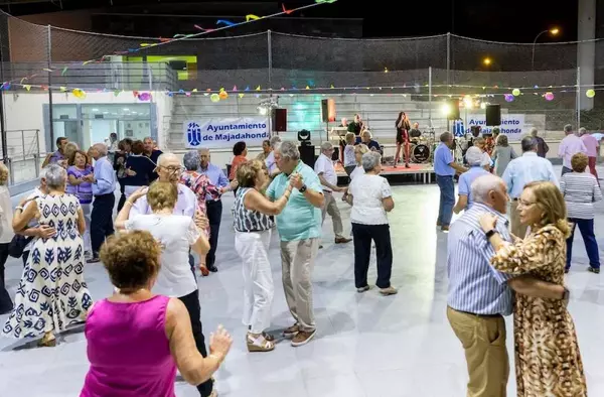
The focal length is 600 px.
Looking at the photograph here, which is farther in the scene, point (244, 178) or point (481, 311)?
point (244, 178)

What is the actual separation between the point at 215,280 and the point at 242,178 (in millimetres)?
2306

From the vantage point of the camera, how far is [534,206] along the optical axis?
2465 millimetres

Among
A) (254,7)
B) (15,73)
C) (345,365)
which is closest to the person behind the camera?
(345,365)

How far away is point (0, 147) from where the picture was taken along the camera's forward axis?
42.5ft

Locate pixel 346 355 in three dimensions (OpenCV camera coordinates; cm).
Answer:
(30, 106, 404)

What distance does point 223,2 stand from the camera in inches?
970

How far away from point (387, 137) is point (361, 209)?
12.3 m

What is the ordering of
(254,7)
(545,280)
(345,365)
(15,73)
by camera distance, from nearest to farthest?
(545,280), (345,365), (15,73), (254,7)

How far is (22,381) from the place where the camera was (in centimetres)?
375

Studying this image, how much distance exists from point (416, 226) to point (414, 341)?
4.50 metres

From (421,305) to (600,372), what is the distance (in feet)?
5.36

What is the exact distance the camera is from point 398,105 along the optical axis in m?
17.7

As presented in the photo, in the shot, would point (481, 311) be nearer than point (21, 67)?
Yes

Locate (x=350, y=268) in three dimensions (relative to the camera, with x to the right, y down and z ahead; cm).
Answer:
(52, 75, 639)

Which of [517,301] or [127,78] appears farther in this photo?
[127,78]

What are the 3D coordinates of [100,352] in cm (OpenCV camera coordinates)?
(-63, 48, 185)

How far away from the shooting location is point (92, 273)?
20.6ft

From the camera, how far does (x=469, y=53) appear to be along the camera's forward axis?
55.2 feet

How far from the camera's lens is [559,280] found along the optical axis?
2.40 meters

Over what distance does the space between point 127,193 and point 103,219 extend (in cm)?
39

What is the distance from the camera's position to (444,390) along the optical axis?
3.48 metres

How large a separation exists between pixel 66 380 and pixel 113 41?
595 inches
